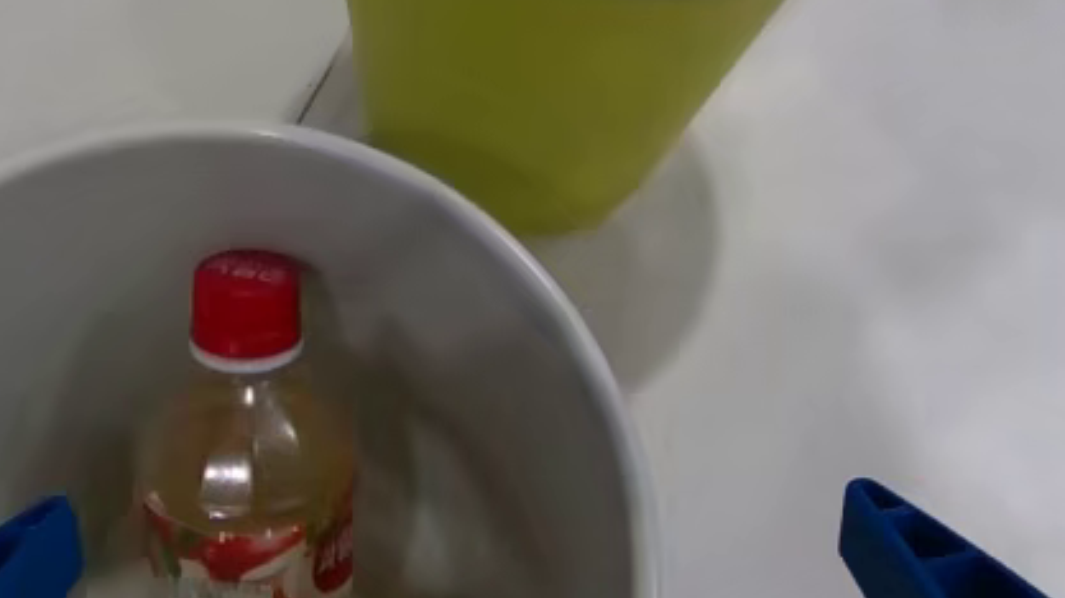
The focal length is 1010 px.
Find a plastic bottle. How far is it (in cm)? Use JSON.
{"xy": [246, 499], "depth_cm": 29.2}
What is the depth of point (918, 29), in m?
0.576
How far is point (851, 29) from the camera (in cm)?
57.1
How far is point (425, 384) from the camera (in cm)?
32.6
